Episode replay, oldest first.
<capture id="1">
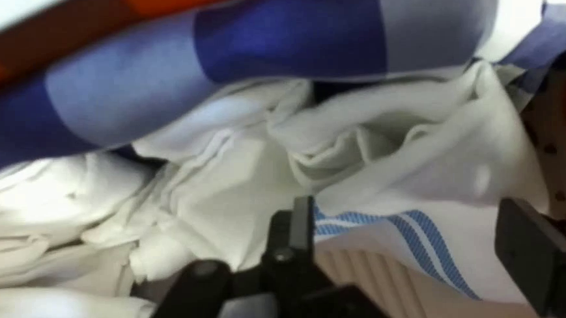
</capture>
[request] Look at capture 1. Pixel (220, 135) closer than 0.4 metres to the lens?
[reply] yep
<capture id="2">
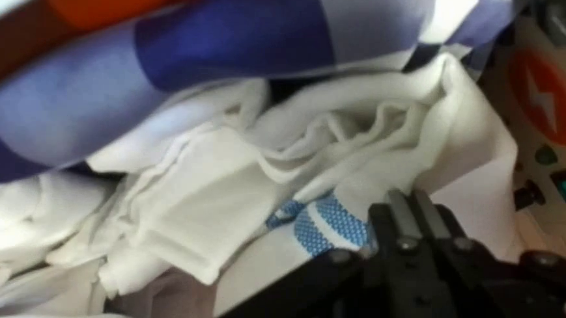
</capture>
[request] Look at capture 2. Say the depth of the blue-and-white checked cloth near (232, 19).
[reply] It's roughly 0.107 metres from the lens.
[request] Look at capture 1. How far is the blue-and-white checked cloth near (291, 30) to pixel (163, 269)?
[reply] roughly 0.164 metres
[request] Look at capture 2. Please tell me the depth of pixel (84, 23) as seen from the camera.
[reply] It's roughly 0.117 metres from the lens.
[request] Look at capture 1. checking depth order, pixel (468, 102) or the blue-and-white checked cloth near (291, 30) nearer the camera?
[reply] Pretty sure it's the blue-and-white checked cloth near (291, 30).
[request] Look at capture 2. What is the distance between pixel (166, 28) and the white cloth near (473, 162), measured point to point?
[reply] Approximately 0.112 metres.
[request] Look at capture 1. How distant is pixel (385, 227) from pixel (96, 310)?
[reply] My estimate is 0.141 metres.
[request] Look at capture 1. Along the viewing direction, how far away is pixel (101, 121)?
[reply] Looks like 0.129 metres.
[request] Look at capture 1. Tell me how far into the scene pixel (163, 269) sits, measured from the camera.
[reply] Around 0.237 metres.
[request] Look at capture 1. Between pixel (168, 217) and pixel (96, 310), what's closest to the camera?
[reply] Pixel (168, 217) is the nearer one.
